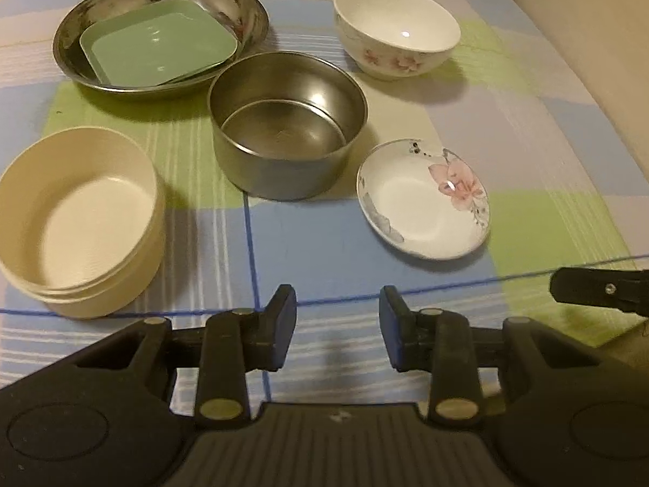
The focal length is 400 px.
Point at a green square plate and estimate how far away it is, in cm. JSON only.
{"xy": [161, 46], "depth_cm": 35.2}
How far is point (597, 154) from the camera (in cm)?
40.1
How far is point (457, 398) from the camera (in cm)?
6.2
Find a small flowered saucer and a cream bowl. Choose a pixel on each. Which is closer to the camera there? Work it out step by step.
Small flowered saucer: pixel (423, 199), depth: about 30.8 cm
Cream bowl: pixel (78, 221), depth: about 23.8 cm
Comparison: 23.8 < 30.8
Answer: cream bowl
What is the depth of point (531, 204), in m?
0.332
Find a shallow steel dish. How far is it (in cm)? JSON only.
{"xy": [79, 40], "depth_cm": 32.0}
